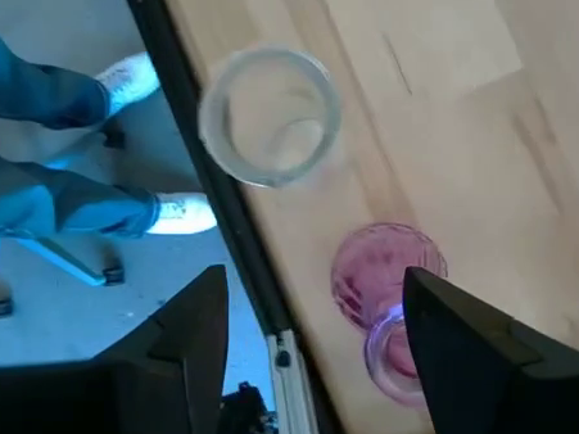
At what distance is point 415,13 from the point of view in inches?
10.29

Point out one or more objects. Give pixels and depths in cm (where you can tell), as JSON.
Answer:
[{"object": "pink vase", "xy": [385, 298], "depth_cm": 27.0}, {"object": "clear glass", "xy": [266, 117]}]

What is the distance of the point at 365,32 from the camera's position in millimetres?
268

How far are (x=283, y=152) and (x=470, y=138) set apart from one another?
4.72 inches

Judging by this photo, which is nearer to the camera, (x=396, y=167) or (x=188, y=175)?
(x=396, y=167)

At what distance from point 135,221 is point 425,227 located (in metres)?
0.992

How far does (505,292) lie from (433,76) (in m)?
0.145

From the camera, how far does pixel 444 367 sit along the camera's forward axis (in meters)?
0.078

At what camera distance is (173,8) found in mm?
288

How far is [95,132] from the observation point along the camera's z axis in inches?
47.52

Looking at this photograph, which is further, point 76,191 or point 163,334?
point 76,191

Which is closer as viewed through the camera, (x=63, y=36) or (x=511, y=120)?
(x=511, y=120)

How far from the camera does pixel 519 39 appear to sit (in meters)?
0.253

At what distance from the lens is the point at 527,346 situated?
0.063 m

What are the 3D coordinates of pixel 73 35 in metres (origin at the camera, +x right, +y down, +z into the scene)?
(-0.605, -0.509, 1.160)

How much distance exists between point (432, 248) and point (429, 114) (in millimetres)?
86

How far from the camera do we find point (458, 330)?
7.1 cm

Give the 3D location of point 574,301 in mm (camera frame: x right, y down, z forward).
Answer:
(178, 53, 259)
